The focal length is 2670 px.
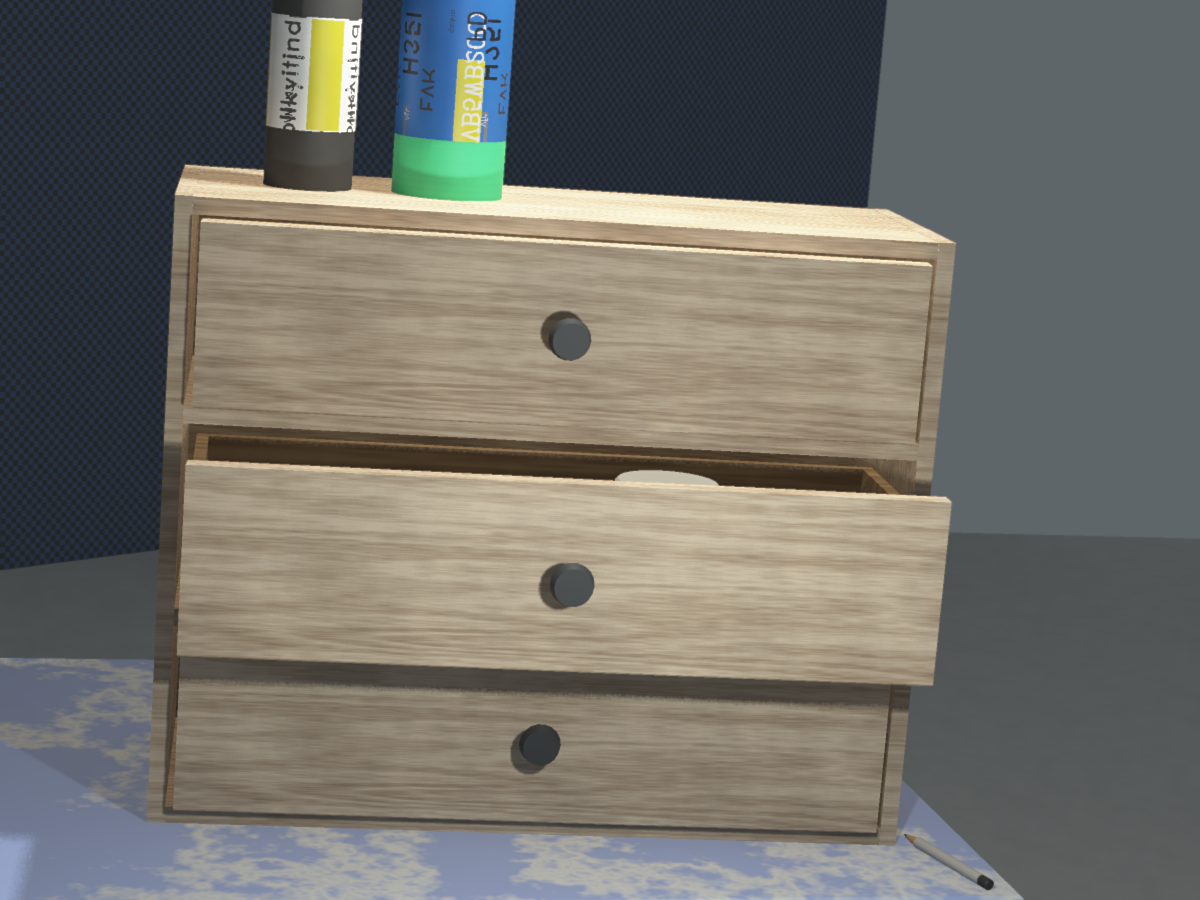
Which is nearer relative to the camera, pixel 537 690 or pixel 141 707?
pixel 537 690

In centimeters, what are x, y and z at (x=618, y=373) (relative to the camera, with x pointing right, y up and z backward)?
(1.2, 5.0, -174.3)

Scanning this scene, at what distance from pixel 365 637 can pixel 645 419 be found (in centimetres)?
24.4

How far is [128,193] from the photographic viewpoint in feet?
18.74

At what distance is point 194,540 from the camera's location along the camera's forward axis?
5.331 feet

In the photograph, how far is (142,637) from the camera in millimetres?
5234

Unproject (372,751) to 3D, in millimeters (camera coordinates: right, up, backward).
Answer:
(-151, -201, -1774)

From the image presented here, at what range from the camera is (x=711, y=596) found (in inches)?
65.79

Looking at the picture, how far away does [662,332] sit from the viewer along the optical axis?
1.74 metres

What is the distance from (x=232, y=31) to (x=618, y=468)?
4152 mm

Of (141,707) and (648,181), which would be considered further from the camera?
(648,181)

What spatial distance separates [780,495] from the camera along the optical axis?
1.66 meters

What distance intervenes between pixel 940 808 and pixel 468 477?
10.014 ft

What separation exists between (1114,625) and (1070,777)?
3.919ft

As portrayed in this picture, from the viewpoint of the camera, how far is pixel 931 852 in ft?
5.98

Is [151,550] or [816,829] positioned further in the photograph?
[151,550]

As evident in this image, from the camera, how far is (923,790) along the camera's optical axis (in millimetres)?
4649

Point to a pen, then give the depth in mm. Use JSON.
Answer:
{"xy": [951, 862], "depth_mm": 1802}
